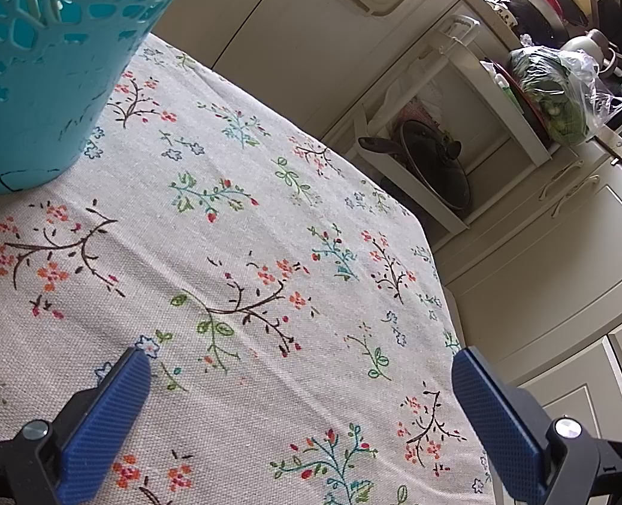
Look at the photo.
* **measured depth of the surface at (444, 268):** 33 in.
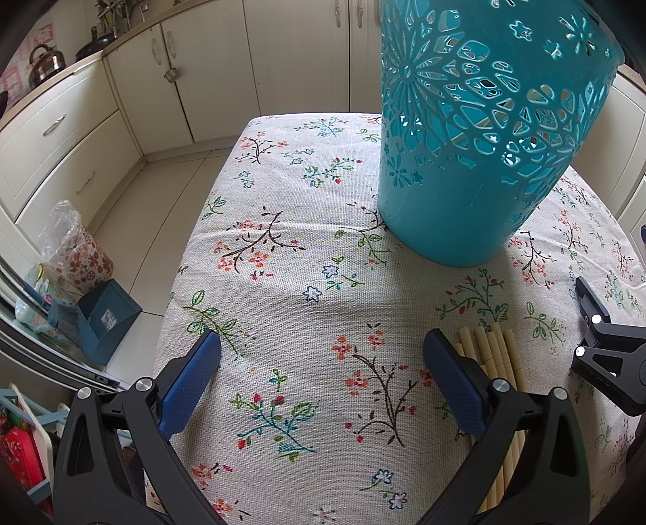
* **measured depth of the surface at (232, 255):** 6 in.
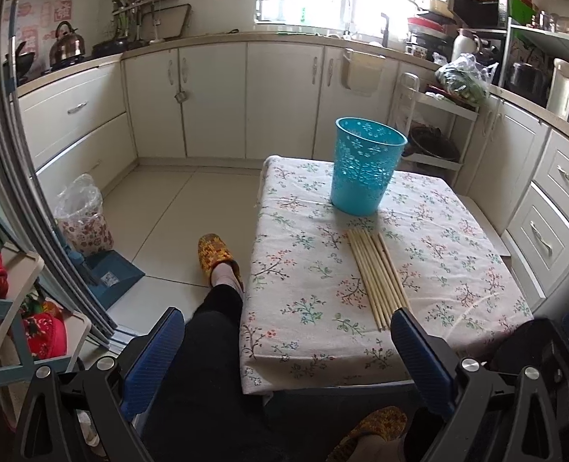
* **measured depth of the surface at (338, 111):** 46 in.
